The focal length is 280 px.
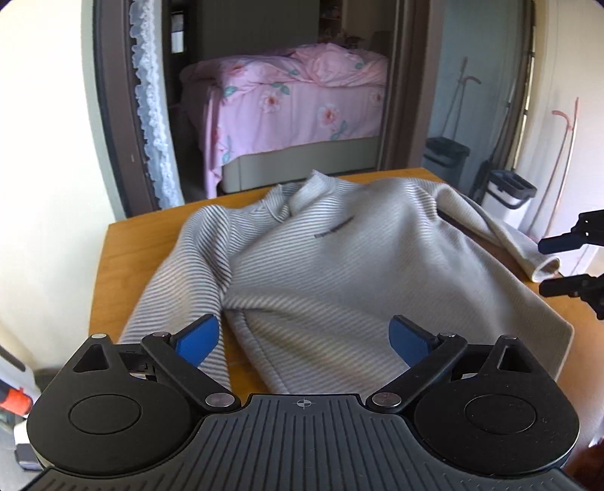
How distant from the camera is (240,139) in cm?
109.1

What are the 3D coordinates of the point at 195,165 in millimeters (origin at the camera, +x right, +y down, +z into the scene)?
(-601, -487, 1499)

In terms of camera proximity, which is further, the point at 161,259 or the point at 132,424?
the point at 161,259

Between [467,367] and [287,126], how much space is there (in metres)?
1.221

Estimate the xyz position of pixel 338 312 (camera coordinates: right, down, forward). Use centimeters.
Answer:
(3.1, 5.1, 22.8)

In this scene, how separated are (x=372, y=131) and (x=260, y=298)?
1.375m

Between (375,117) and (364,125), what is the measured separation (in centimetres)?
7.3

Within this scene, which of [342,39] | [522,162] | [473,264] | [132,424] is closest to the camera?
[132,424]

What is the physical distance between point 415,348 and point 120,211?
560 millimetres

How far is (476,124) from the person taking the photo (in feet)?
3.812

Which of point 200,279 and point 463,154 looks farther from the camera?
point 463,154

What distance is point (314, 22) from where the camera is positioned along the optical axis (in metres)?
2.397

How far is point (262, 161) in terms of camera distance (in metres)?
1.223

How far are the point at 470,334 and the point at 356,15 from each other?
353.8 centimetres

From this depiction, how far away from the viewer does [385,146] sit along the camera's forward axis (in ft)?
2.686

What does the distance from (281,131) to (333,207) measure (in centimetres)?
94.3

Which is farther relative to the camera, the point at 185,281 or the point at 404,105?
the point at 404,105

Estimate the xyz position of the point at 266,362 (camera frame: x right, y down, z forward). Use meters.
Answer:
(-0.025, 0.081, 0.195)

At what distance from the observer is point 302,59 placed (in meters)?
1.060

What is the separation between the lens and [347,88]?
1.128 m

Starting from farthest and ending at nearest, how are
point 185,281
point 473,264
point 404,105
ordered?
point 404,105
point 473,264
point 185,281

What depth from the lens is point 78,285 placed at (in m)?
0.448

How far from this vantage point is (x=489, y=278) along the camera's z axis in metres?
0.268
